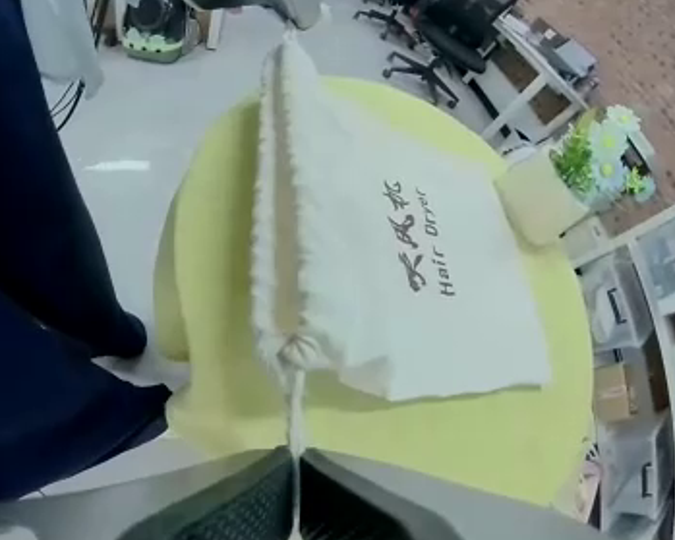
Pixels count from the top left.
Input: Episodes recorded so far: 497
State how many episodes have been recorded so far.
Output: So far, 497 episodes have been recorded.
Input: From this vantage point, how far off is the bag seen at (424, 258)?
Output: 22.9 centimetres
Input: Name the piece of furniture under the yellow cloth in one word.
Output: Table
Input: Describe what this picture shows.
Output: Grippers hold the strings of a white hair dryer bag lying on a round table with a yellow cover, with a pot of flowers beside it.
Input: how far away is the surface at (248, 428) from the camera in this shot
Output: 13.2 centimetres
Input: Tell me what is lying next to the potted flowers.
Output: A white drawstring bag is lying next to the potted flowers.
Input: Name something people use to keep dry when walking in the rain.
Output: An umbrella
